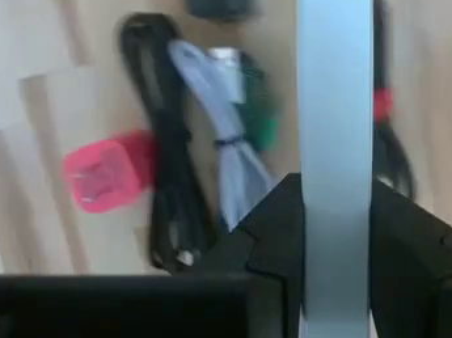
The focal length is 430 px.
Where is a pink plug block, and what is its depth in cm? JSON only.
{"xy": [109, 172], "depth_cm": 21.2}
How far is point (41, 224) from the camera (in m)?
0.26
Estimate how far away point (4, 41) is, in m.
0.24
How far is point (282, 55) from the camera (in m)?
0.24
